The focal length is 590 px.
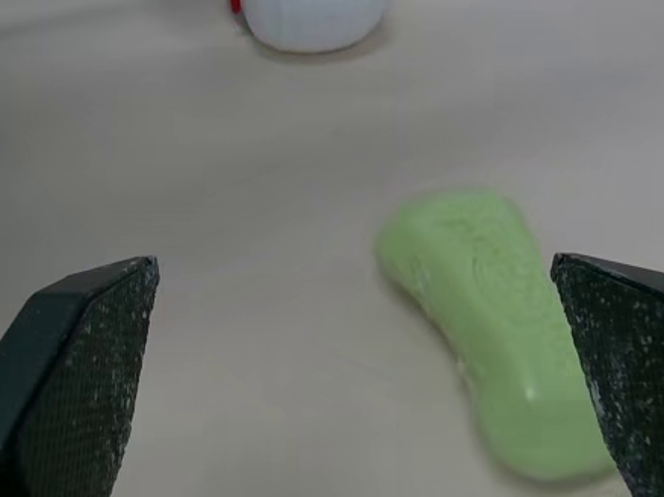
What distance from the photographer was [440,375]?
0.176 m

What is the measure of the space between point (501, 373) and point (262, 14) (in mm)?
199

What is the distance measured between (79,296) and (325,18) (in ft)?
0.739

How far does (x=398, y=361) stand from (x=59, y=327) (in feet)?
0.410

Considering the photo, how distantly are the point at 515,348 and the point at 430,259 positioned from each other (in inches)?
1.43

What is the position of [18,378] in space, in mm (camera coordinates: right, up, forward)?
(-33, -14, 60)

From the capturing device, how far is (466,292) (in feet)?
0.548

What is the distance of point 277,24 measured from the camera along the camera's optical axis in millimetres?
270

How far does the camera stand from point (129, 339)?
8.7 centimetres

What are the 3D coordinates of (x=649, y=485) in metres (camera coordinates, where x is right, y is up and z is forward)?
(0.042, -0.031, 0.080)

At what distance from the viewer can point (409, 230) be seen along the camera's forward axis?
184 millimetres

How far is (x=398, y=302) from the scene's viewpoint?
0.192 meters

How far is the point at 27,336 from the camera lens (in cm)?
6.6

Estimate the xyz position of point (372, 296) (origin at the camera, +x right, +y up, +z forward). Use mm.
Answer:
(13, -16, 193)

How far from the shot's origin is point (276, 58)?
283mm

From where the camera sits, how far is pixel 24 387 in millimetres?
59

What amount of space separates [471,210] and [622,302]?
0.333 feet
